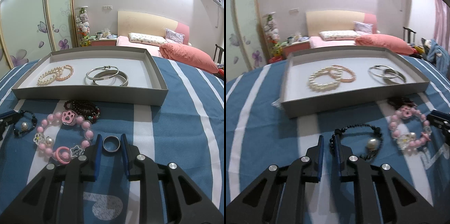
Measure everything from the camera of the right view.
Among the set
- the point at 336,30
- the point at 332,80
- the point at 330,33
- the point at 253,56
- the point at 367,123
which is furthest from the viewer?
the point at 336,30

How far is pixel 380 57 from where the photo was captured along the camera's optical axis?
30.2 centimetres

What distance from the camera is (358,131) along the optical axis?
138mm

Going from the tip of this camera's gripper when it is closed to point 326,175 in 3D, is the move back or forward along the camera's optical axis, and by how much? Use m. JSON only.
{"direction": "back", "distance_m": 0.029}

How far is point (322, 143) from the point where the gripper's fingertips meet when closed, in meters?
0.02

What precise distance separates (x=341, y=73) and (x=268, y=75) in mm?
197

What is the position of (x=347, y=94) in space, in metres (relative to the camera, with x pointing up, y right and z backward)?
(0.023, 0.012, -0.137)

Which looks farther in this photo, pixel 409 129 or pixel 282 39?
pixel 282 39

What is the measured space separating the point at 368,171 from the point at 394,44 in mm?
1385

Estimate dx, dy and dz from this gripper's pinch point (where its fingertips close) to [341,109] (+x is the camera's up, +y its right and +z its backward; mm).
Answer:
(38, 16, -28)

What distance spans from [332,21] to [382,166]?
87.60 inches

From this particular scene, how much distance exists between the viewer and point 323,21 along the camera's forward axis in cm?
141.4

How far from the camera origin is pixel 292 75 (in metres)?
0.22

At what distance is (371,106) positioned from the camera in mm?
166

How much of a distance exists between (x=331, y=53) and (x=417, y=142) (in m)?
0.29

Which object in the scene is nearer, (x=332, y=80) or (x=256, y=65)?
(x=332, y=80)

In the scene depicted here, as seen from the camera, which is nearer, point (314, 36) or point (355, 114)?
point (355, 114)

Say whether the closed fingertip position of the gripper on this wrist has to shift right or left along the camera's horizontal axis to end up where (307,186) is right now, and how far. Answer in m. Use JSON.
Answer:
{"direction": "left", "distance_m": 0.020}

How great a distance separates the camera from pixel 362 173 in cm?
6.2

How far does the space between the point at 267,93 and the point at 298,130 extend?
0.12m

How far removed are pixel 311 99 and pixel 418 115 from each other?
7.00 inches

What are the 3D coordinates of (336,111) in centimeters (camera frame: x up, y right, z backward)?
(0.1, -0.2, -15.7)

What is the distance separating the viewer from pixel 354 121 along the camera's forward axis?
0.15 metres

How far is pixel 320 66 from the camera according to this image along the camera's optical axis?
0.24 meters

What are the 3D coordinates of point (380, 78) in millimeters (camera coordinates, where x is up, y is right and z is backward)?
(74, 95, -218)

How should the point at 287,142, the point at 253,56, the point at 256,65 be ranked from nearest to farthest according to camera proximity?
the point at 287,142
the point at 253,56
the point at 256,65

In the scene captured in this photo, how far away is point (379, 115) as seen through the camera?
15.6 centimetres
